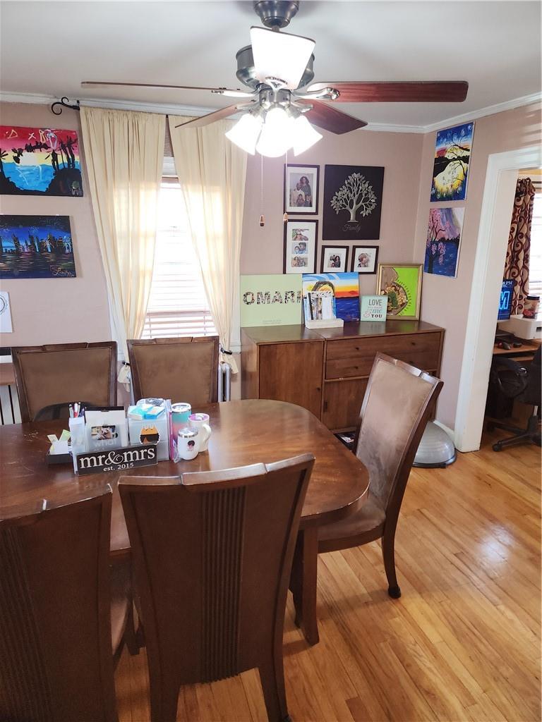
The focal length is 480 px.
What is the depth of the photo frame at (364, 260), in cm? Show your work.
Edge pixels: (364, 245), (364, 274)
Physical size ~ 23.8 cm
Apparent size = 274 - 245 = 29 px
Distance from the camera = focal length * physical size / apparent size = 480 * 23.8 / 29 = 393.9 cm
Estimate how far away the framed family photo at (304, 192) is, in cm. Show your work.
Edge pixels: (301, 165), (301, 214)
Physical size ~ 37.5 cm
Apparent size = 214 - 165 = 49 px
Distance from the camera = focal length * physical size / apparent size = 480 * 37.5 / 49 = 367.3 cm
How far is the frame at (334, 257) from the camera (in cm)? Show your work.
Edge pixels: (321, 259), (348, 259)
Physical size ~ 21.9 cm
Apparent size = 348 - 321 = 27 px
Distance from the camera = focal length * physical size / apparent size = 480 * 21.9 / 27 = 389.3 cm
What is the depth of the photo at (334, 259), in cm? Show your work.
Edge pixels: (321, 258), (348, 258)
Physical size ~ 21.8 cm
Apparent size = 348 - 321 = 27 px
Distance from the camera = focal length * physical size / apparent size = 480 * 21.8 / 27 = 387.6 cm
